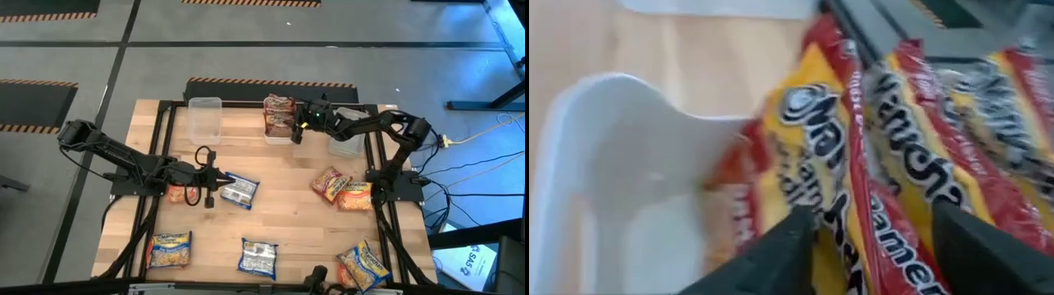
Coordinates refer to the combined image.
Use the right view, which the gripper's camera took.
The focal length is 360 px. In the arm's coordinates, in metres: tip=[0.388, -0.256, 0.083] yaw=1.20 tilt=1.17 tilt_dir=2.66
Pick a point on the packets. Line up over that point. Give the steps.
Packets: pixel (902, 175)
Spot straight below the gripper: (870, 224)
Offset right in the picture: about 0.011 m
Offset up in the picture: about 0.017 m
Picture right, in the arm's axes = (cos(yaw), sin(yaw)) = (cos(1.20), sin(1.20)) = (0.362, 0.932)
Picture up, in the arm's axes = (-sin(yaw), cos(yaw)) = (-0.932, 0.362)
Move = offset right * picture right + offset up * picture up = 0.011 * (0.362, 0.932) + 0.017 * (-0.932, 0.362) = (-0.012, 0.016) m
Goal = tip + move = (0.388, -0.256) + (-0.012, 0.016) = (0.376, -0.240) m
Length of the move = sqrt((-0.012)^2 + 0.016^2) = 0.02000 m
Lined up to begin with (within 0.02 m)? 0.02000 >= 0.02, so no
